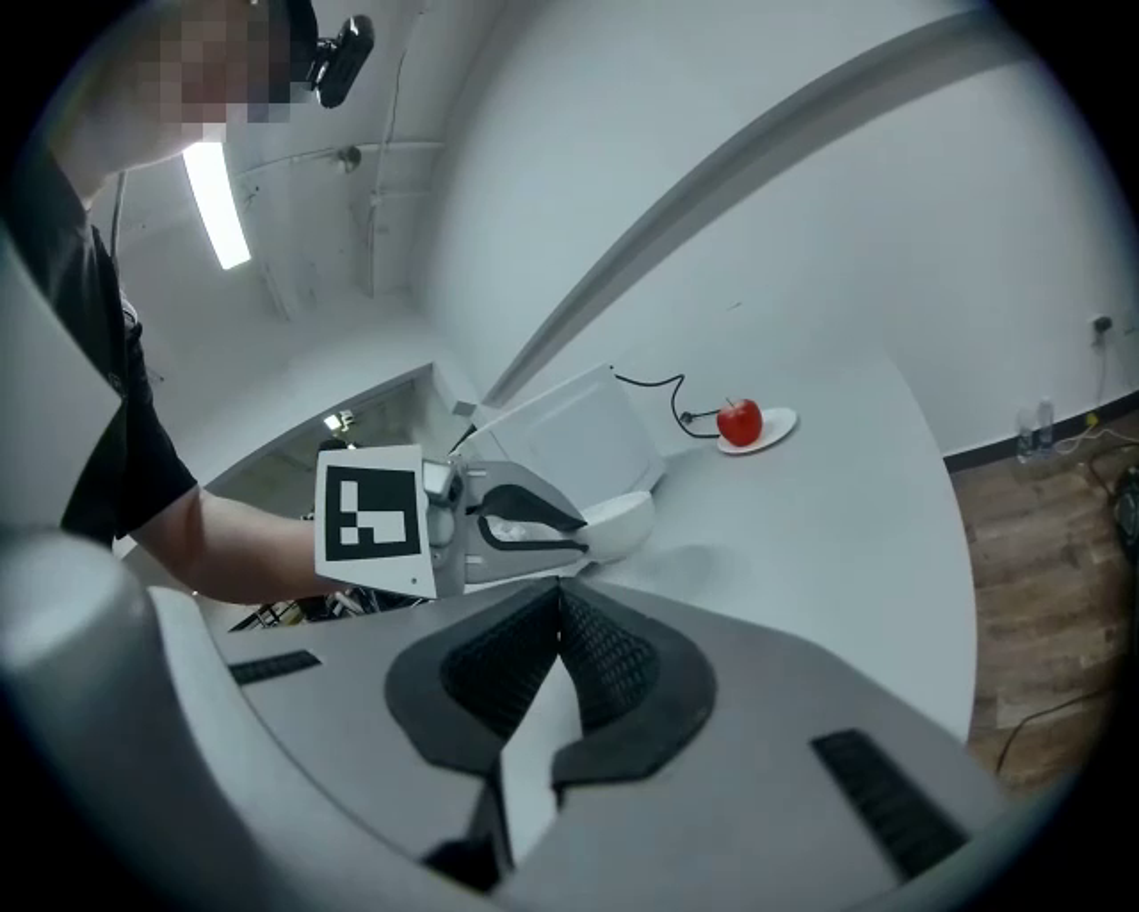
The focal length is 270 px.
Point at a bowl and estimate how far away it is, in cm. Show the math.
Pixel: (618, 524)
Opposite edges: (581, 541), (654, 514)
Size in pixels = √((654 − 581)² + (541 − 514)²) = 78 px
Physical size ≈ 6.8 cm
Depth = focal length × physical size ÷ size in pixels = 270 × 6.8 ÷ 78 = 23.5 cm
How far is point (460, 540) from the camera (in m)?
0.176
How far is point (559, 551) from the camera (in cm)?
20.7
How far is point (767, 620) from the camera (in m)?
0.163
